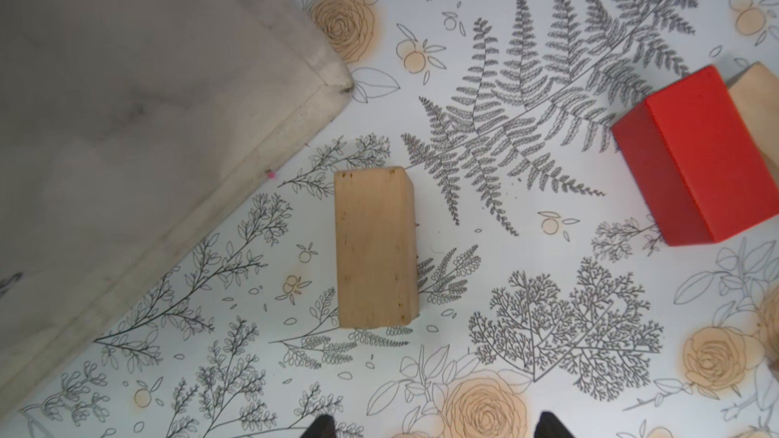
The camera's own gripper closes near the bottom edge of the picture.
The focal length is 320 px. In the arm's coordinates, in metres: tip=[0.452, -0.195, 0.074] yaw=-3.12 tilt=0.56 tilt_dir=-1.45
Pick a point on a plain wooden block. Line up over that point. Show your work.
Plain wooden block: pixel (374, 193)
Spot straight below the gripper: (437, 372)
Error right in the image ≈ -0.023 m
Error up in the image ≈ 0.074 m
Image right, in the arm's axes = (cos(yaw), sin(yaw)) = (cos(-3.12), sin(-3.12)) = (-1.000, -0.022)
Image up, in the arm's axes = (-sin(yaw), cos(yaw)) = (0.022, -1.000)
Move = error right * image right + error up * image up = -0.023 * (-1.000, -0.022) + 0.074 * (0.022, -1.000) = (0.025, -0.073) m
Goal = tip + move = (0.452, -0.195) + (0.025, -0.073) = (0.477, -0.268) m
Length of the move = sqrt(0.025^2 + (-0.073)^2) = 0.077 m
Lined up to begin with (within 0.02 m)? 0.077 >= 0.02, so no
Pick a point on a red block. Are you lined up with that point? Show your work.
Red block: pixel (684, 140)
Spot straight below the gripper: (437, 372)
Error right in the image ≈ 0.096 m
Error up in the image ≈ 0.090 m
Image right, in the arm's axes = (cos(yaw), sin(yaw)) = (cos(-3.12), sin(-3.12)) = (-1.000, -0.022)
Image up, in the arm's axes = (-sin(yaw), cos(yaw)) = (0.022, -1.000)
Move = error right * image right + error up * image up = 0.096 * (-1.000, -0.022) + 0.090 * (0.022, -1.000) = (-0.094, -0.092) m
Goal = tip + move = (0.452, -0.195) + (-0.094, -0.092) = (0.358, -0.287) m
Length of the move = sqrt((-0.094)^2 + (-0.092)^2) = 0.132 m
Lined up (within 0.02 m)? 0.132 >= 0.02, so no
